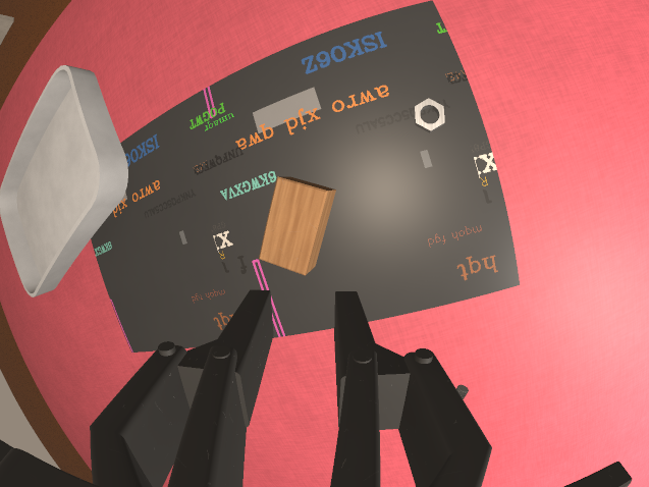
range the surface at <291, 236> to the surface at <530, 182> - 16.9 centimetres
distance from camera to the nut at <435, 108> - 18.9 centimetres
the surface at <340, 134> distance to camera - 21.5 centimetres
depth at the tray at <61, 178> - 29.9 centimetres
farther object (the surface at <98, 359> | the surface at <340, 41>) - the surface at <98, 359>
